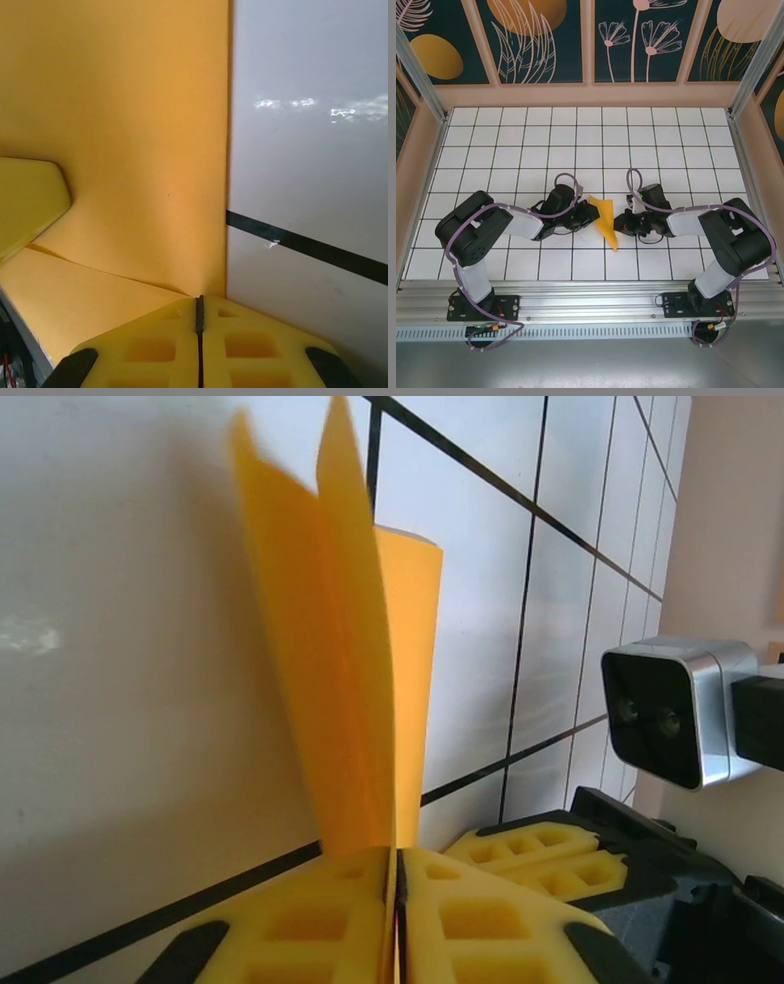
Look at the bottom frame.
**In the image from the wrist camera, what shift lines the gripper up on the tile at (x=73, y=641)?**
Go 0.043 meters to the left and 0.050 meters up.

